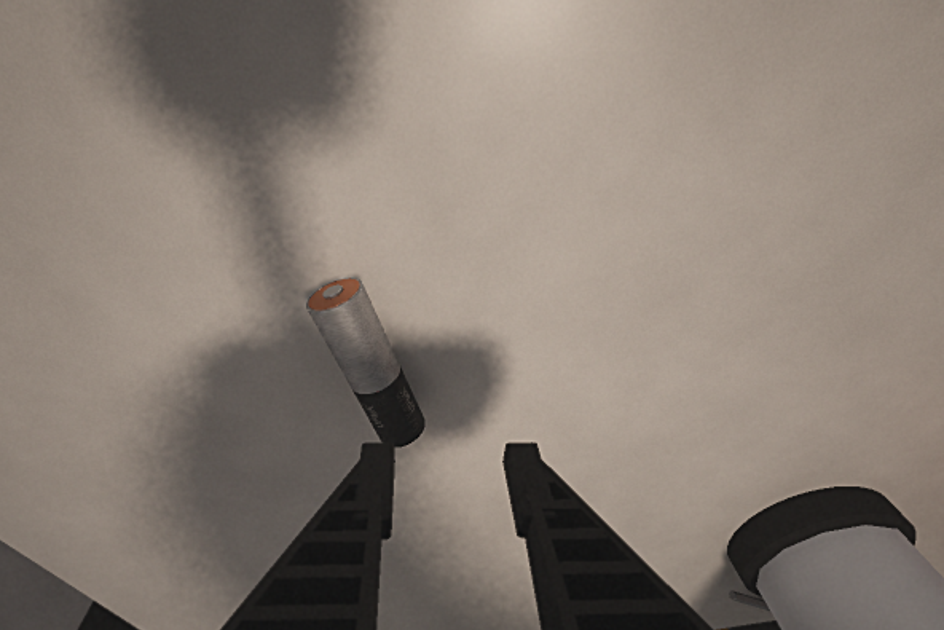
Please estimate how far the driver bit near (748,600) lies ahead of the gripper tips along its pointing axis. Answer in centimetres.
Still 6.1 centimetres.

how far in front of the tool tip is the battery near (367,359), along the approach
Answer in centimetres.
4.5 centimetres ahead.

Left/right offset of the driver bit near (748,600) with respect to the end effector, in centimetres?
Looks like 21.3 centimetres right.

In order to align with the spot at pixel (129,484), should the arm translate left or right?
Left, no doubt.

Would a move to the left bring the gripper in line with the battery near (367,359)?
Yes.

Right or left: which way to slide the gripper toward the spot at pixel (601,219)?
Right, as far as I can tell.

